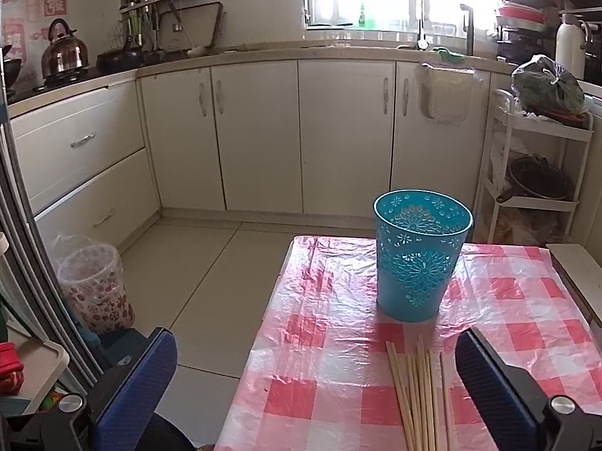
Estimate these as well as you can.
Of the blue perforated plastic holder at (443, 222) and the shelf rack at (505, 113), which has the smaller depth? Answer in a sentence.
It's the blue perforated plastic holder.
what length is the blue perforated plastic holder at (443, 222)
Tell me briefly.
Probably 7.4 inches.
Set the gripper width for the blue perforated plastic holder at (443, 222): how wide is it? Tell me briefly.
Somewhere near 4.3 inches.
